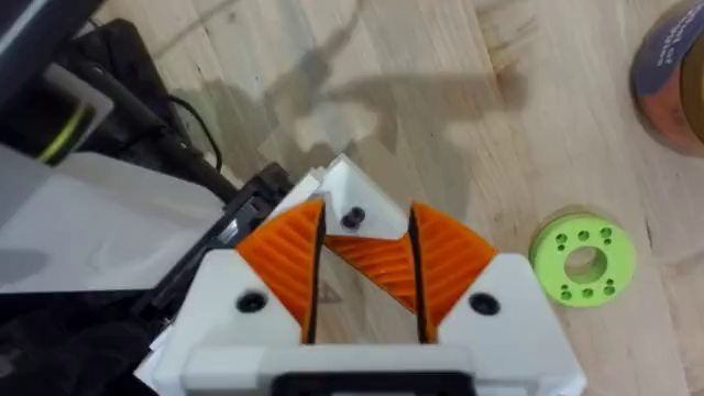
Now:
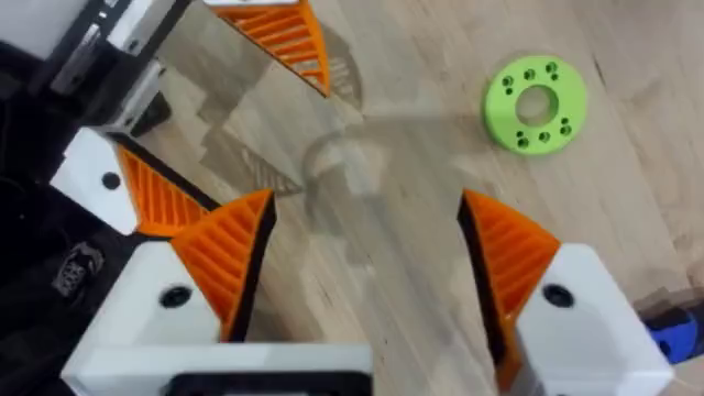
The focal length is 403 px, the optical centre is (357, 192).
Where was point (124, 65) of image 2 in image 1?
hidden
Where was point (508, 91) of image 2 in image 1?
[560, 248]
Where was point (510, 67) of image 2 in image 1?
[566, 225]
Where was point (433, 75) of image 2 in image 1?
[488, 215]
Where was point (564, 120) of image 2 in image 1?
[609, 281]
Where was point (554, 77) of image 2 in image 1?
[607, 241]
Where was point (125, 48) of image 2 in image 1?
hidden
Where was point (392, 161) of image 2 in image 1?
hidden
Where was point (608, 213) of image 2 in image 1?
[633, 360]
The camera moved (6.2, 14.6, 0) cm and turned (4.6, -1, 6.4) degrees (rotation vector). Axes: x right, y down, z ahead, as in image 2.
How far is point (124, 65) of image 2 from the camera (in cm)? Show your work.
Match in image 1: hidden, so can't triangulate
Depth ≈ 22.7 cm
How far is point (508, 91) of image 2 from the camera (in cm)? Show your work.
Match in image 1: (560, 248)
Lens distortion: small
Without the rotation = (560, 248) rotated by (-4.6, 1, -6.4) degrees = (578, 258)
Shift in y = 258 - 91 = 167 px
Pixels from centre = 258 - 192 = 66 px
Depth = (focal length × move down - pixels from centre × move ahead) / shift = (403 × 14.6 - 66 × 0) / 167 = (5883.8 - 0) / 167 = 5883.8 / 167 = 35.2 cm
